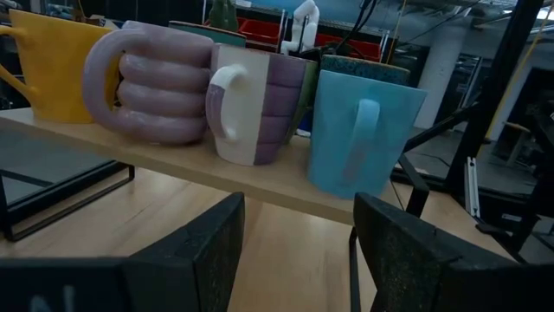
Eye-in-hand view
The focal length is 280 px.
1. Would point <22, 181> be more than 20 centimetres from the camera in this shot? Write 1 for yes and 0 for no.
1
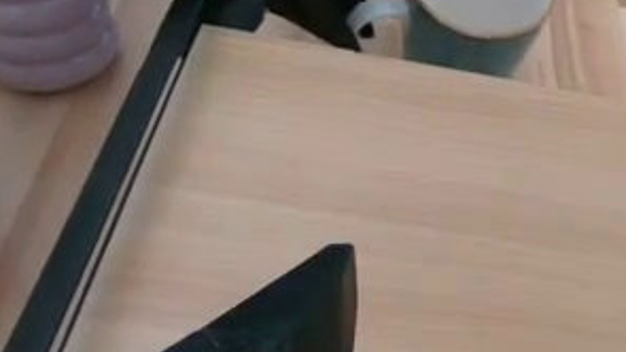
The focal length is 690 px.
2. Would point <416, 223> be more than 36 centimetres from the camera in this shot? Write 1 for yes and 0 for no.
0
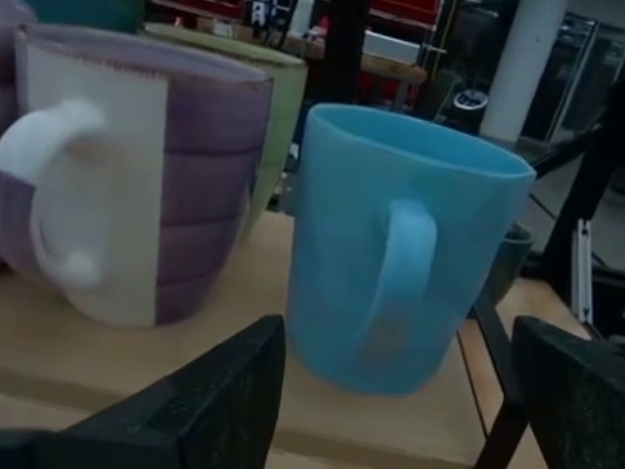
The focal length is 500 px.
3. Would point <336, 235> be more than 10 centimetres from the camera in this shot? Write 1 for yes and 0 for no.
1
